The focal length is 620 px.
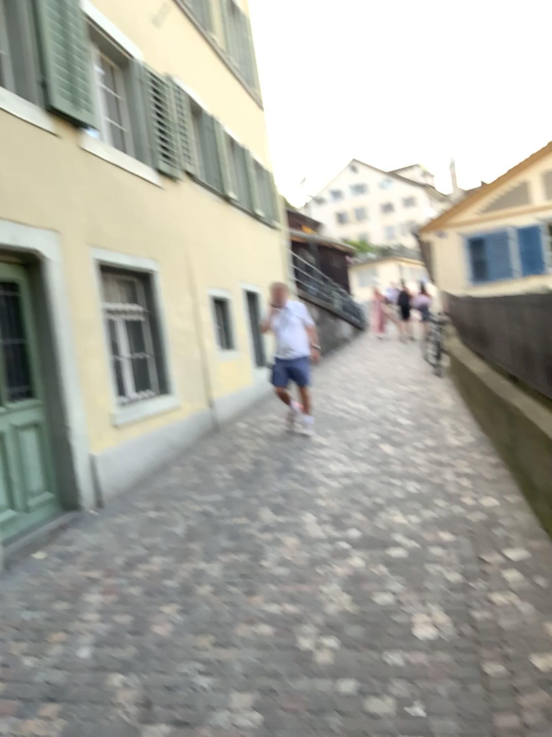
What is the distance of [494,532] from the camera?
3.64 meters

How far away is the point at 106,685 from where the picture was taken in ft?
8.54

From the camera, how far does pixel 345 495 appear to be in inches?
188

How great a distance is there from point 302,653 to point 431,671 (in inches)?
21.6

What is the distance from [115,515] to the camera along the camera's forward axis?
16.1ft

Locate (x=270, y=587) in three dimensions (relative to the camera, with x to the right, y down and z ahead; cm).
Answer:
(-4, 120, 337)

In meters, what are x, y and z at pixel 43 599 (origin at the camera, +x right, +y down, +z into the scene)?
(-1.32, 1.31, 3.50)

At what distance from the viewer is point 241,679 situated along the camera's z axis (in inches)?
99.1

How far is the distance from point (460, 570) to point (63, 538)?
109 inches

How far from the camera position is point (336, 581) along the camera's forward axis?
131 inches

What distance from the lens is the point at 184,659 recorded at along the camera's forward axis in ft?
8.94

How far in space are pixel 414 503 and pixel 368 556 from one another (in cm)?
87

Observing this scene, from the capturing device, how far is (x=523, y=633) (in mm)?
2600

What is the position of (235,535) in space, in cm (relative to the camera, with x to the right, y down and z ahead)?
(-28, 115, 421)

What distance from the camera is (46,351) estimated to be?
489 cm

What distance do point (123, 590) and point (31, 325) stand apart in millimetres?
2268

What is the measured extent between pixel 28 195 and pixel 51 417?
1.77 meters
